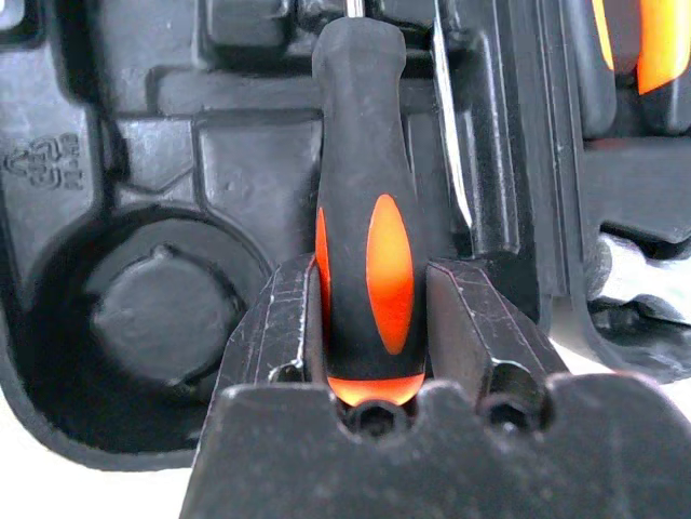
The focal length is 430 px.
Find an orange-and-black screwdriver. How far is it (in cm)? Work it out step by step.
Pixel: (370, 249)
Opposite edges: (318, 203), (415, 201)
Span in pixels = √((415 - 318)² + (203 - 201)²) = 97 px
Physical span ≈ 2.0 cm
Depth = focal length · physical span / span in pixels = 430 · 2.0 / 97 = 8.9 cm
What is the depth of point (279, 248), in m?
0.105
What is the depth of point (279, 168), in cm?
10.7
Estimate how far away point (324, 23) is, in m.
0.111
